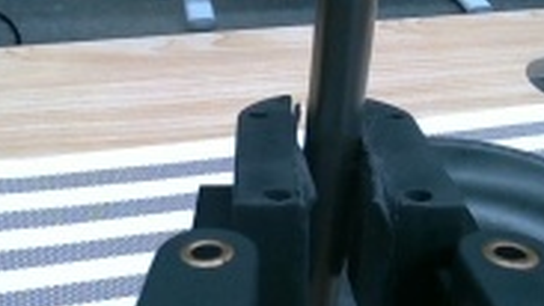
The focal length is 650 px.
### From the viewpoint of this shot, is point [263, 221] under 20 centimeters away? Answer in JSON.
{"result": true}

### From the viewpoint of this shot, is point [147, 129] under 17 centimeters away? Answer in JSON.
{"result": false}

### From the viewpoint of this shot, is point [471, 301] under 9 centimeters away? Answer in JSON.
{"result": true}

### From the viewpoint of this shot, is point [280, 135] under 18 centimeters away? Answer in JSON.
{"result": true}

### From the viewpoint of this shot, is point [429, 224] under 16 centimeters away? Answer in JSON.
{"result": true}

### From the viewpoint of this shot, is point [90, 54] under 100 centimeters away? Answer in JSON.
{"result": true}

